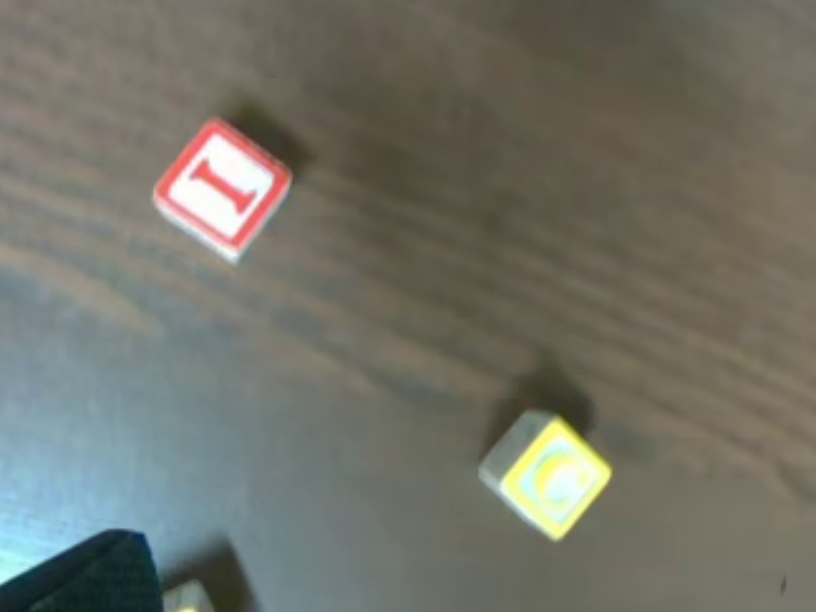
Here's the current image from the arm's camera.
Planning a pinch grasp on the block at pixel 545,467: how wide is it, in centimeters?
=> 3.7
